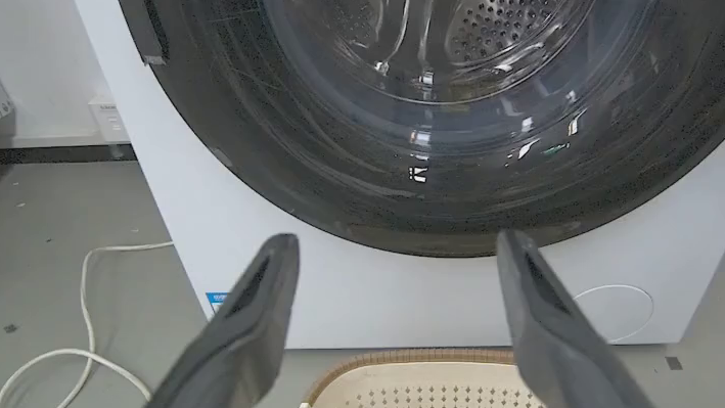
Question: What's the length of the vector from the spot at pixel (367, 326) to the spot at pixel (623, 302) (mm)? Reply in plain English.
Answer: The segment joining the spot at pixel (367, 326) and the spot at pixel (623, 302) has a length of 312 millimetres.

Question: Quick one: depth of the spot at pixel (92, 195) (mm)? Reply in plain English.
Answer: The depth of the spot at pixel (92, 195) is 1098 millimetres.

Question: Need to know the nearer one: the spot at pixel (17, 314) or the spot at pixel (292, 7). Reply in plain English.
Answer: Out of the spot at pixel (17, 314) and the spot at pixel (292, 7), closest to the camera is the spot at pixel (292, 7).

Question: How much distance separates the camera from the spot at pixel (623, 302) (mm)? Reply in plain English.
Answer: The z-distance from the camera to the spot at pixel (623, 302) is 560 millimetres.

